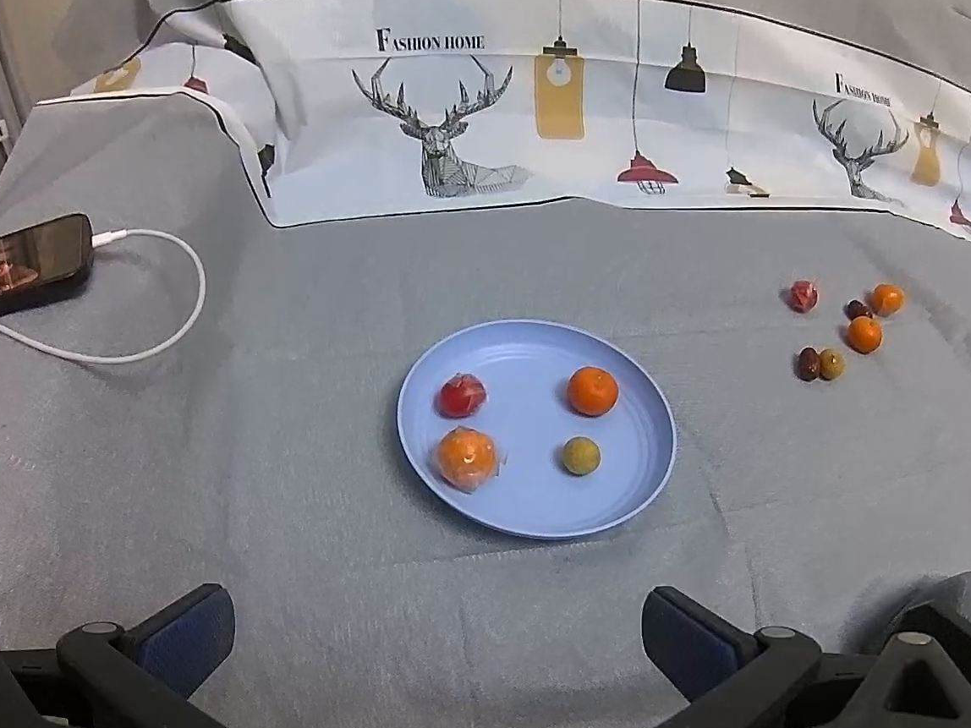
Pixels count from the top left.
To check whether a tray fits between them, you run a ruler from the phone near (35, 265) toward the red fruit near (463, 396). Which way in the picture does it point, right or left?

Right.

To drag the phone away from the centre of the photo, which way should it be pulled, right or left?

Left.

If the image is covered over from the bottom upward, is the phone hidden before the red fruit near (463, 396)?

No.

Suppose the image is a map with north at the top. Is the phone north of the red fruit near (463, 396)?

Yes.

A gripper starting at the camera moves straight at a fixed speed. Which of the phone or the red fruit near (463, 396) takes more time to reach?

The red fruit.

